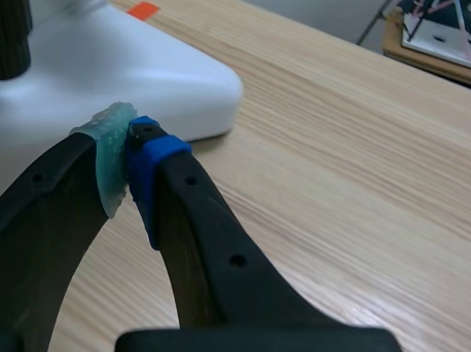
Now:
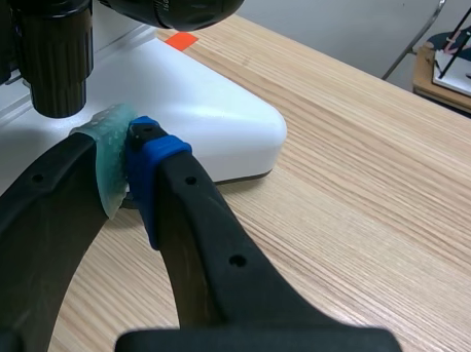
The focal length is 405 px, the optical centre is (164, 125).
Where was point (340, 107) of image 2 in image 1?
[301, 67]
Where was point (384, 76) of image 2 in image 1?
[357, 41]
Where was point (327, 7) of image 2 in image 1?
out of view
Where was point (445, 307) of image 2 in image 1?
[397, 246]
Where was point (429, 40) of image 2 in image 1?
[398, 5]
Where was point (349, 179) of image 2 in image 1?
[308, 134]
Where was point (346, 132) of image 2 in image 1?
[305, 91]
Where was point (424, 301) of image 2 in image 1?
[377, 242]
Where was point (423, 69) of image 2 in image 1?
[392, 33]
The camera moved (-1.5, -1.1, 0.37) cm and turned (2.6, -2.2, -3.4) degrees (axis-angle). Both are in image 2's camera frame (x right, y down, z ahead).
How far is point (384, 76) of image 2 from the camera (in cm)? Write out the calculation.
In image 1: (357, 41)
Lens distortion: small
With the camera's turn undone = (357, 41) rotated by (-2.6, 2.2, 3.4) degrees = (379, 71)
Disparity in x = 379 − 384 = -5 px, too small to triangulate
Depth ≈ 119.6 cm
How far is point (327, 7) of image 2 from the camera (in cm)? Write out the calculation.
In image 1: out of view, so can't triangulate
Depth ≈ 113.7 cm
